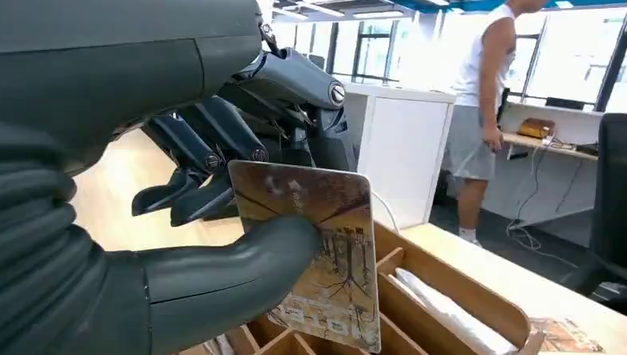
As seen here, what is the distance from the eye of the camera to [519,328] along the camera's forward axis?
0.621 ft

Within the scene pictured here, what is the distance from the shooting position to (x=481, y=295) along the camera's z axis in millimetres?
207

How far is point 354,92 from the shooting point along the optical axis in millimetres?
491

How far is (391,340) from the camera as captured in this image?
0.207 m

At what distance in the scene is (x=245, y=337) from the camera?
22.2 cm

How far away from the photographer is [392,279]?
23.9 cm

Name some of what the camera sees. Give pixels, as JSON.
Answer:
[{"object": "card", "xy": [321, 256]}]
